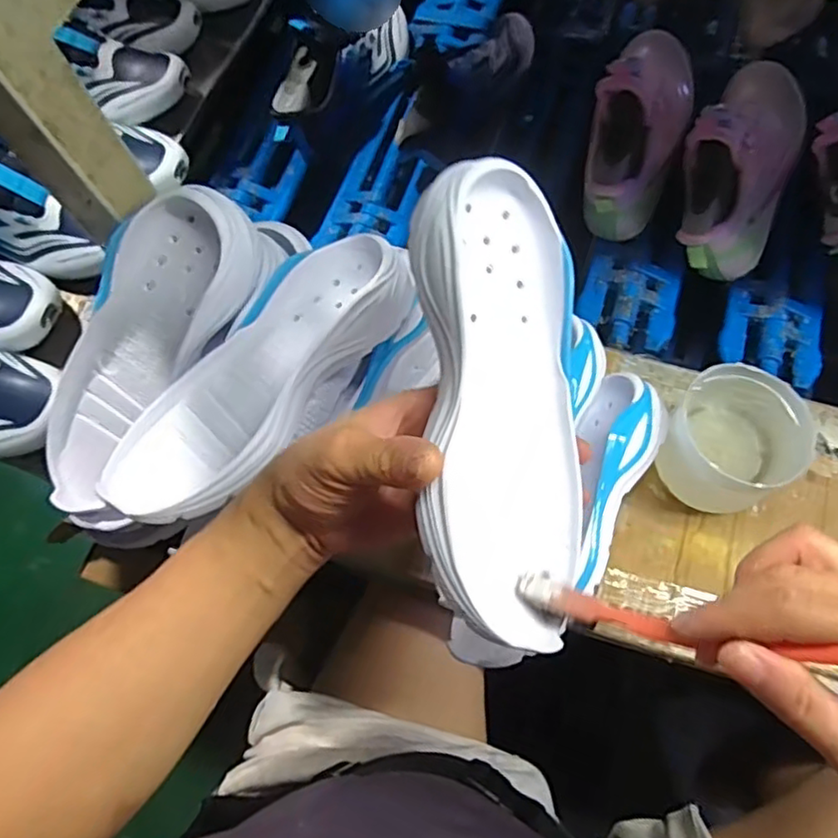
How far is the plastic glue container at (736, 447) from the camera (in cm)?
47.7
